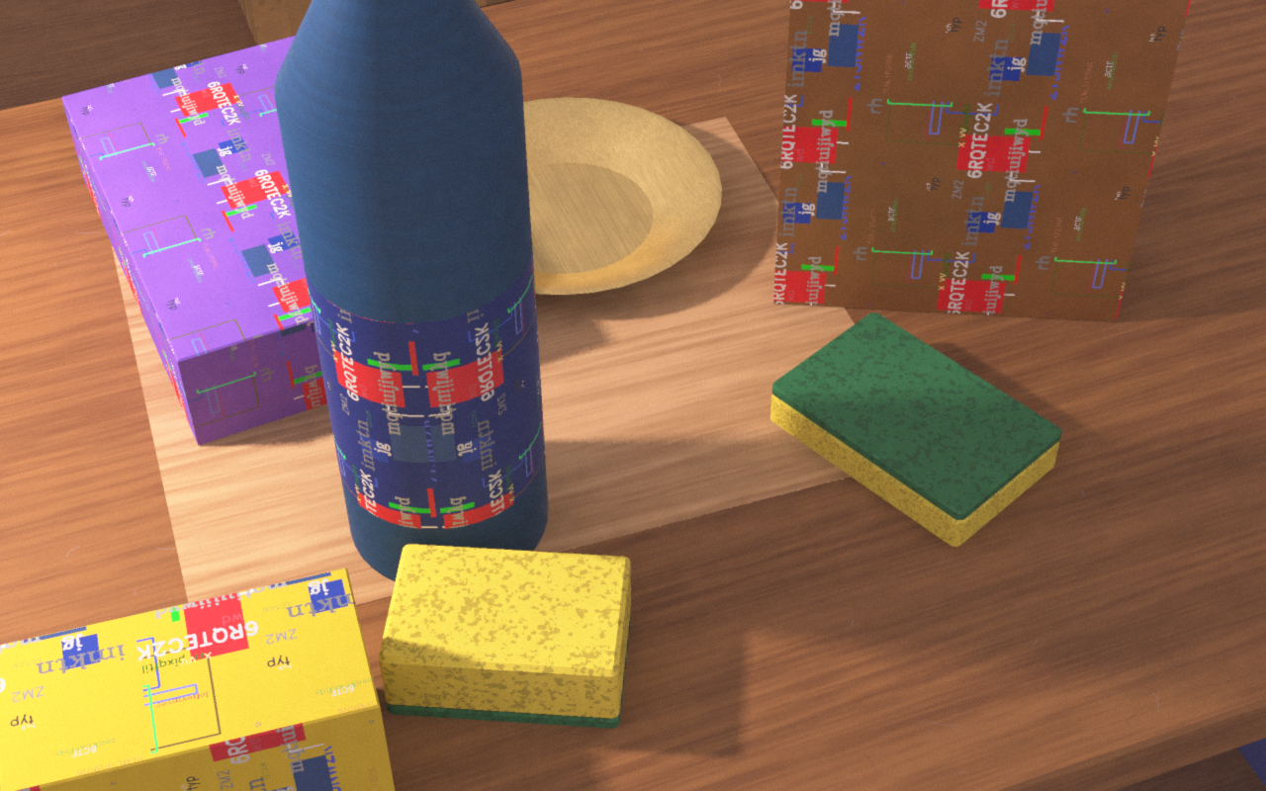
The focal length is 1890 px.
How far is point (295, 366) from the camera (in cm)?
86.1
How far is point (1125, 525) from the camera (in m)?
0.828
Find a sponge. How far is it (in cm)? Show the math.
Pixel: (915, 427)
Edges: (814, 354), (1018, 495)
Span in the image = √((1018 - 814)² + (495 - 354)²) = 248 px
Physical span ≈ 11.4 cm
Depth = focal length · physical span / span in the image = 1890 · 11.4 / 248 = 86.9 cm
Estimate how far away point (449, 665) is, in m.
0.733
